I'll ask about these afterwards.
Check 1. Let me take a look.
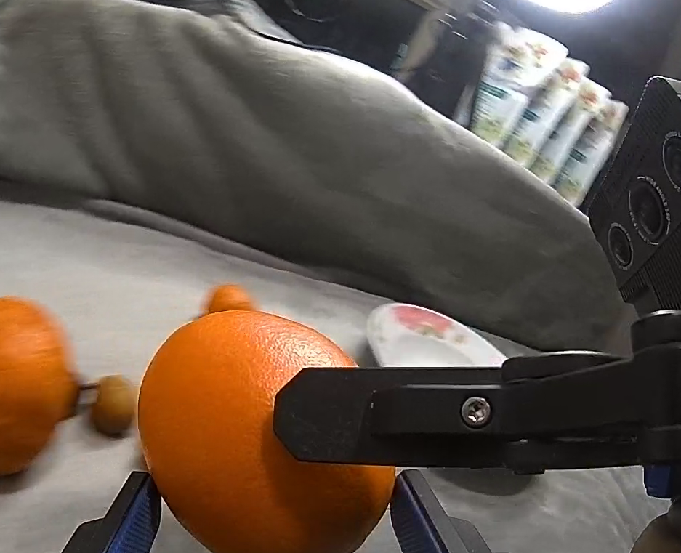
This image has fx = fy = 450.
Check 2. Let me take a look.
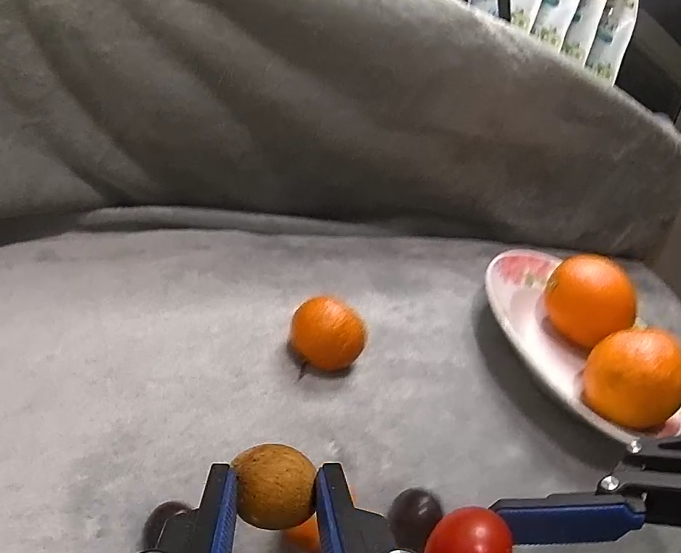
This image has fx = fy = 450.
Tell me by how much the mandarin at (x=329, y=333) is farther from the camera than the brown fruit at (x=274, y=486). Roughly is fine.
95 mm
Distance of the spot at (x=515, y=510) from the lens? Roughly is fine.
129 mm
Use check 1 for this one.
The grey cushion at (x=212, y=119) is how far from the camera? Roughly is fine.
337 mm
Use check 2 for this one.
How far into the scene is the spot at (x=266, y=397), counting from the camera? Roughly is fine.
194 mm
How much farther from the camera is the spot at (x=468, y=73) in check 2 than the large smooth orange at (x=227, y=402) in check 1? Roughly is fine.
196 mm
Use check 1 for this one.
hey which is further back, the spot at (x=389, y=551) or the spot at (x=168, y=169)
The spot at (x=168, y=169)
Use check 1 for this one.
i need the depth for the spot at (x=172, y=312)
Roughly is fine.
283 mm
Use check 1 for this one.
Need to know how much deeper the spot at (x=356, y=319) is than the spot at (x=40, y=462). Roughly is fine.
247 mm
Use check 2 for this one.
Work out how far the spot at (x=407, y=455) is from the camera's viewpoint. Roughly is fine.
188 mm
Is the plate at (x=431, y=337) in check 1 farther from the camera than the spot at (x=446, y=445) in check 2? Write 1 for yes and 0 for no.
1
